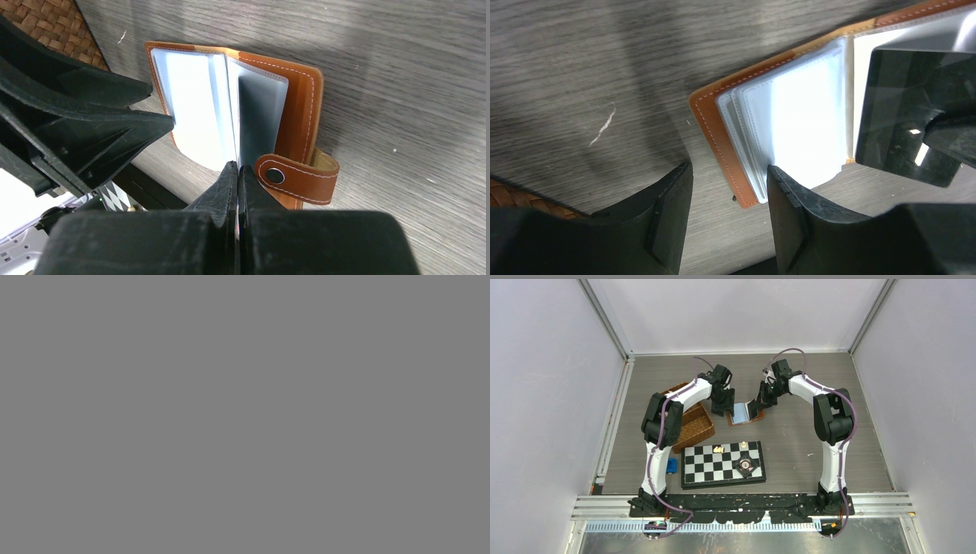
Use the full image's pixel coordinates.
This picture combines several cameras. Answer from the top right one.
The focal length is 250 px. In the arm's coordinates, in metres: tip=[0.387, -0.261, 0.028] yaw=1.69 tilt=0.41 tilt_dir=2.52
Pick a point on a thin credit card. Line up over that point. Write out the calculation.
Thin credit card: at (908, 114)
Where the gripper would land: (725, 164)
Offset right in the image ~ 0.099 m
Offset up in the image ~ 0.034 m
Image right, in the arm's axes = (cos(yaw), sin(yaw)) = (cos(1.69), sin(1.69)) = (-0.119, 0.993)
Image up, in the arm's axes = (-sin(yaw), cos(yaw)) = (-0.993, -0.119)
Move = offset right * image right + offset up * image up = 0.099 * (-0.119, 0.993) + 0.034 * (-0.993, -0.119) = (-0.046, 0.094) m
Target = tip + move = (0.387, -0.261) + (-0.046, 0.094) = (0.341, -0.167) m
Distance to move = sqrt((-0.046)**2 + 0.094**2) = 0.105 m
Lined up before moving (within 0.02 m)? 0.105 >= 0.02, so no
